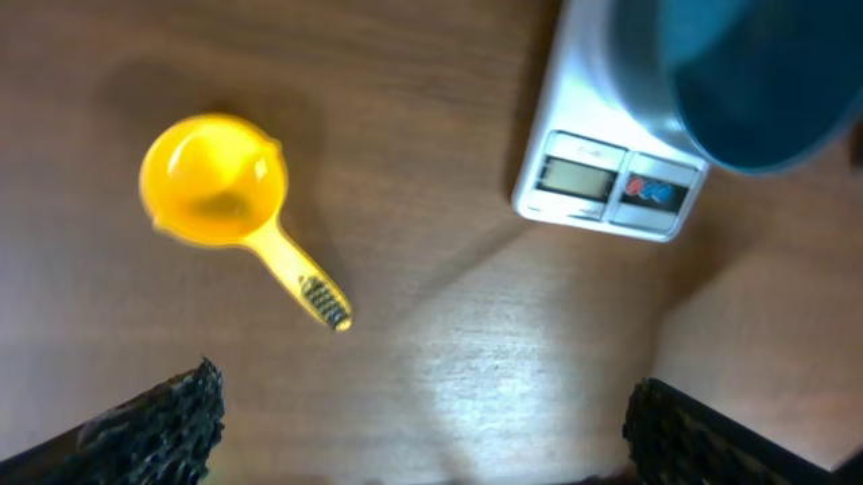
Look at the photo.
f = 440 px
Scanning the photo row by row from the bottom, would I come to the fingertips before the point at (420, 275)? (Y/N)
Y.
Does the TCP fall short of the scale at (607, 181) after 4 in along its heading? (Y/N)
Y
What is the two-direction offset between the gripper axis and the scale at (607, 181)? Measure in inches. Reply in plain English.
Go 5.0 in to the right and 1.0 in down.
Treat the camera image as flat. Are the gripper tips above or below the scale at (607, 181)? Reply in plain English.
In the camera image, the gripper tips are below the scale at (607, 181).
